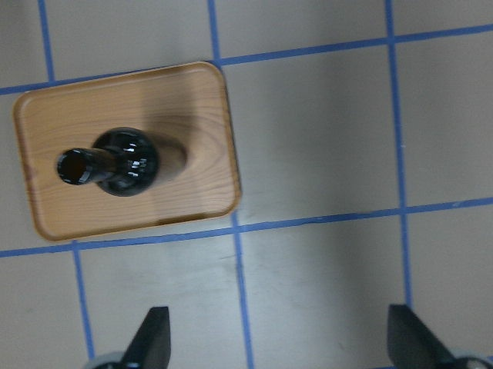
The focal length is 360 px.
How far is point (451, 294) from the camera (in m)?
0.521
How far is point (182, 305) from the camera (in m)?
0.537
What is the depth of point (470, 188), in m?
0.507
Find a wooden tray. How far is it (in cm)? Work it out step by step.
Position in the image: (179, 101)
Edges: (24, 169), (231, 135)
Size in the image = √((231 − 24)² + (169 − 135)²) = 210 px
Physical size ≈ 31.1 cm
Distance from the camera = focal length × physical size ÷ size in the image = 360 × 31.1 ÷ 210 = 53.3 cm
